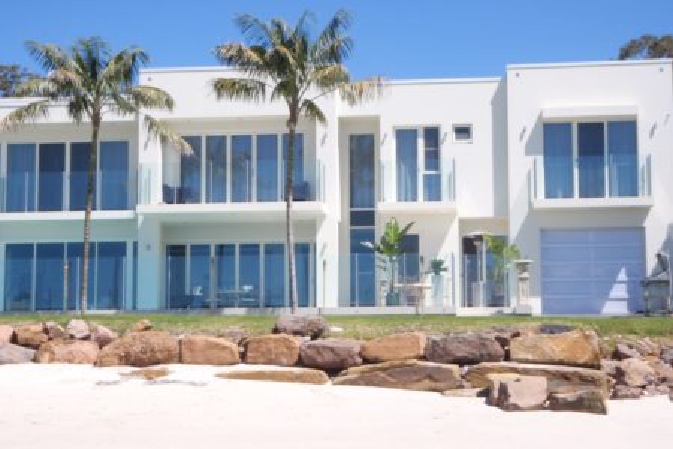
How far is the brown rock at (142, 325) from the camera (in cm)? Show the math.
Endpoints: (129, 329), (152, 325)
Physical span ≈ 39.9 cm
Apparent span = √((152 - 129)² + (329 - 325)²) = 23 px
Focal length ≈ 990 px
Depth = focal length × physical span / apparent span = 990 × 39.9 / 23 = 1717.4 cm
